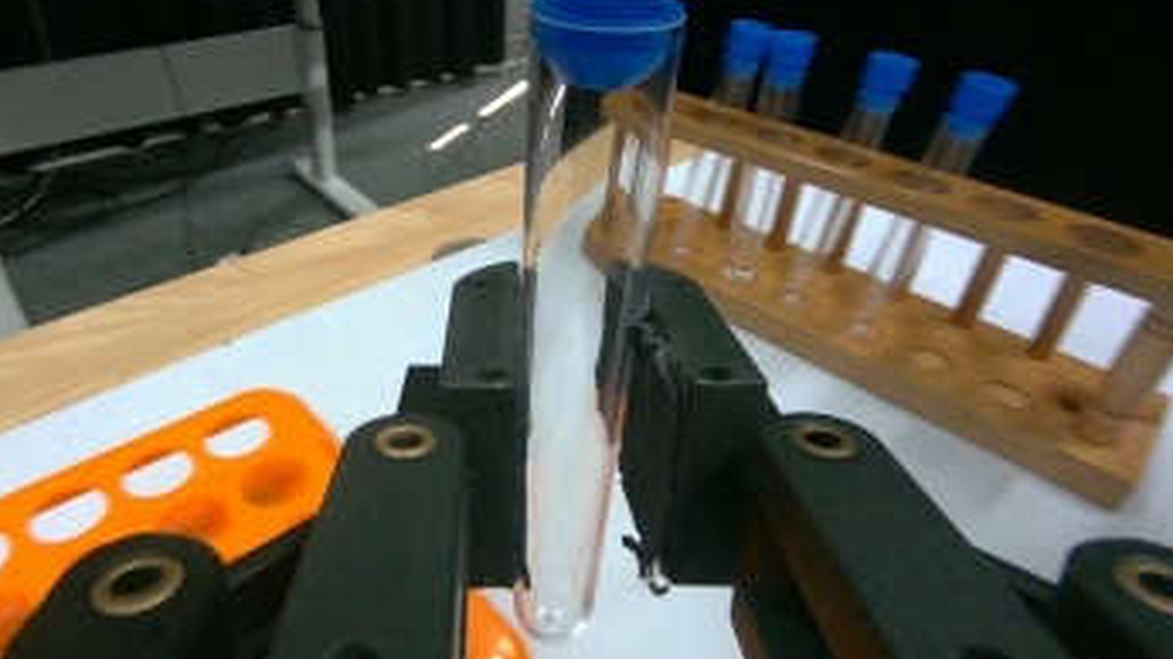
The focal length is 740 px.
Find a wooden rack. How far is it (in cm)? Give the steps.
Location: (1062, 412)
Opposite edges: (891, 397), (957, 176)
Size in pixels = √((957 − 891)² + (397 − 176)²) = 231 px
True size ≈ 9.0 cm
Depth = focal length × true size / size in pixels = 740 × 9.0 / 231 = 28.8 cm
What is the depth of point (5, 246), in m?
1.564
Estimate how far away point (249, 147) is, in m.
2.028
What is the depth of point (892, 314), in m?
0.330
